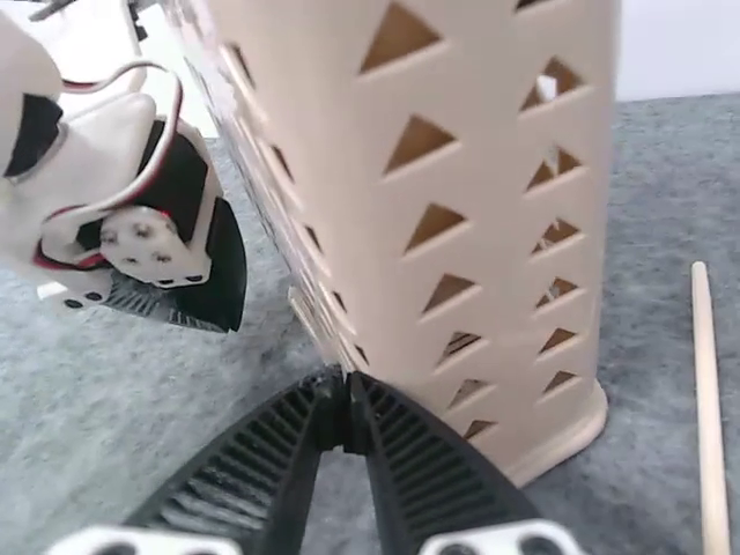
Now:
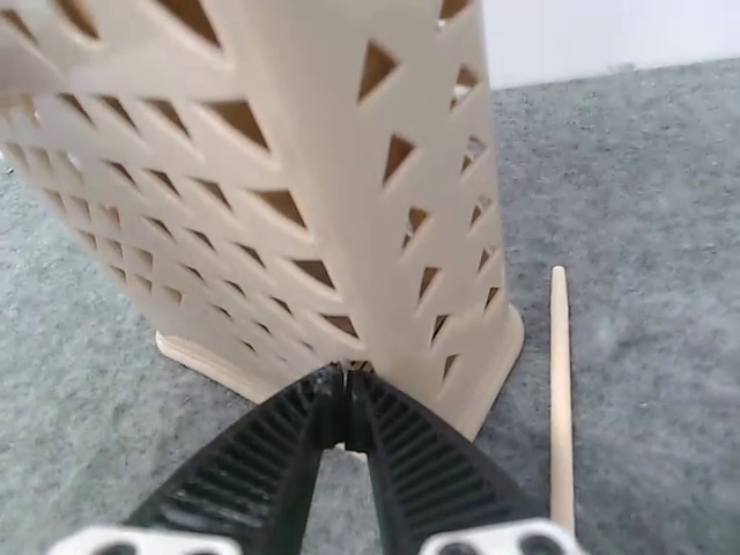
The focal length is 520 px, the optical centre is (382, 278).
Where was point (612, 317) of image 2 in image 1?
out of view
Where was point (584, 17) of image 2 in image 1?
[721, 36]
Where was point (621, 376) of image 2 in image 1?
out of view
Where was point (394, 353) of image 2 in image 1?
[574, 303]
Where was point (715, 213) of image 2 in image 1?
out of view
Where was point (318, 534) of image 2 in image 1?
hidden
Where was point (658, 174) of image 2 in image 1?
out of view
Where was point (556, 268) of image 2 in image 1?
[695, 265]
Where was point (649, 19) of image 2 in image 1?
out of view
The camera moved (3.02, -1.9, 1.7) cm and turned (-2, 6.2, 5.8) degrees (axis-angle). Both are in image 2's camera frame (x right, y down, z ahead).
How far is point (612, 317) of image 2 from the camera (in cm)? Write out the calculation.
In image 1: out of view, so can't triangulate
Depth by eye ≈ 17.1 cm
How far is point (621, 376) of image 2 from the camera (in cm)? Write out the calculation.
In image 1: out of view, so can't triangulate
Depth by eye ≈ 15.6 cm
